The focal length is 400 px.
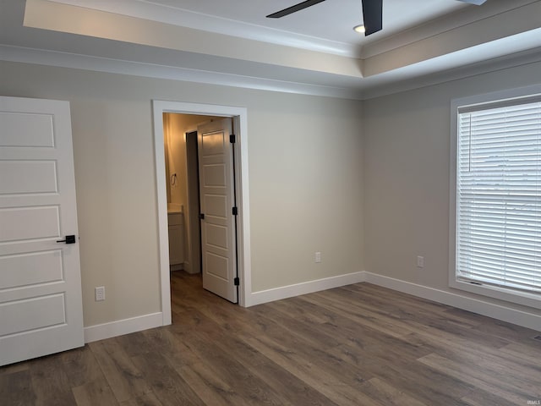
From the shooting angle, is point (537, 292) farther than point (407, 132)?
No

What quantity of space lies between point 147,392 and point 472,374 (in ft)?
7.66

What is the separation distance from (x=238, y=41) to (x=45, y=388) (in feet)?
10.4

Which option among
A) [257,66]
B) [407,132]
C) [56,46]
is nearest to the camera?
[56,46]

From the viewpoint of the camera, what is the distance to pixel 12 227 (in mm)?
3139

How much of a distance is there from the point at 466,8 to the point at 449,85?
1082mm

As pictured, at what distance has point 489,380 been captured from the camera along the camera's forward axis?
2814 mm

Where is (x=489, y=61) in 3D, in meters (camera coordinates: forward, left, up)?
(3.80, -2.08, 1.35)

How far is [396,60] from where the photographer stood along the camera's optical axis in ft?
13.1

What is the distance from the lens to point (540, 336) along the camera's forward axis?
3533 millimetres

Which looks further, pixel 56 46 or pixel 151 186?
pixel 151 186

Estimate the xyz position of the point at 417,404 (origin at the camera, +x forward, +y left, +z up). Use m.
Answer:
(2.54, -0.93, -1.28)

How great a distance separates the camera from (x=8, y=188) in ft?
10.2

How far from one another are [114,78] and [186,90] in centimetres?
69

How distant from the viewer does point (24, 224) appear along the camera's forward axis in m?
3.18

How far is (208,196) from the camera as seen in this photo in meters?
4.99

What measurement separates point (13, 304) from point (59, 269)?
41cm

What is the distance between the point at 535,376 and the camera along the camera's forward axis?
112 inches

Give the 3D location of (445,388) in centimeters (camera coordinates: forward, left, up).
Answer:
(272, -120, -127)

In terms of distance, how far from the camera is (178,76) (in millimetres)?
3945

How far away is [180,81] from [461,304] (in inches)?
147

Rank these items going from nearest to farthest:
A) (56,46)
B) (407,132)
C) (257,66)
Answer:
(56,46)
(257,66)
(407,132)
